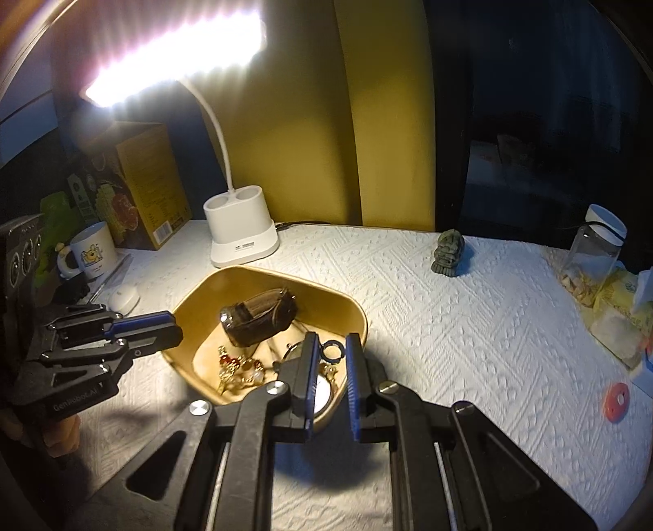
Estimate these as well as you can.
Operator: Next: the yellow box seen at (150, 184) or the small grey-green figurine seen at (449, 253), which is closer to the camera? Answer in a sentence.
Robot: The small grey-green figurine is closer.
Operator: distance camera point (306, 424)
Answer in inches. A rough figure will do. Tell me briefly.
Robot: Looks like 3 inches.
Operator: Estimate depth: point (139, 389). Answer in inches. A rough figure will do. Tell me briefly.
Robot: 7 inches, roughly.
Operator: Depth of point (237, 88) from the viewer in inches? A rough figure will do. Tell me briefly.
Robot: Close to 10 inches.
